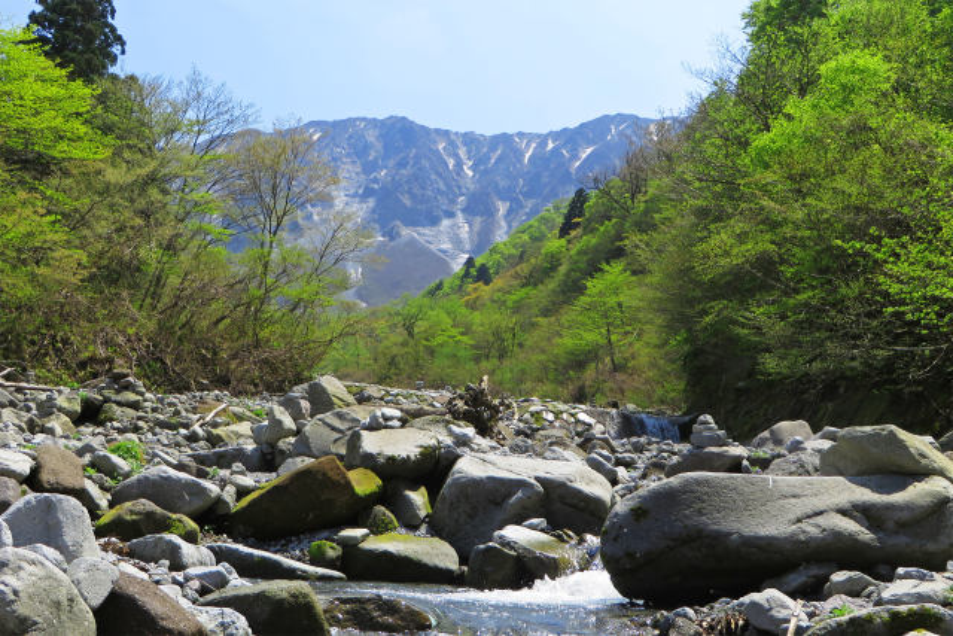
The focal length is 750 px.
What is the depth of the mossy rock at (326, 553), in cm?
698.4
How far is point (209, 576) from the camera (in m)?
5.125
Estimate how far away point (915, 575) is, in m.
4.801
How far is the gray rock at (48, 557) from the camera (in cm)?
406.4
